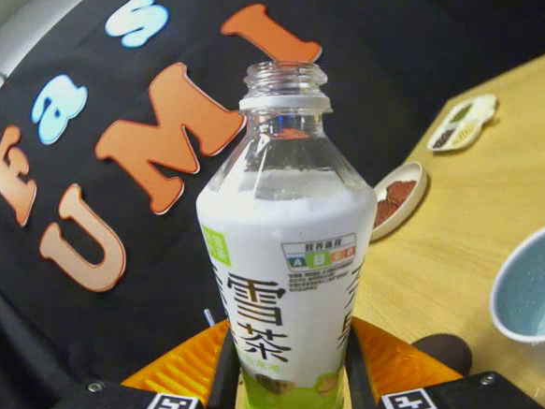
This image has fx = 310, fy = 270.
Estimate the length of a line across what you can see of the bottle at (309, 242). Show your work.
Actual size ≈ 5.2 cm
Edge pixels: (213, 268), (370, 227)
Size in the image = sqrt((370 - 213)^2 + (268 - 227)^2) = 162 px
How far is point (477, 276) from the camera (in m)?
0.245
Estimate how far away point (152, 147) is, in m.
0.686
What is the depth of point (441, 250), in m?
0.323
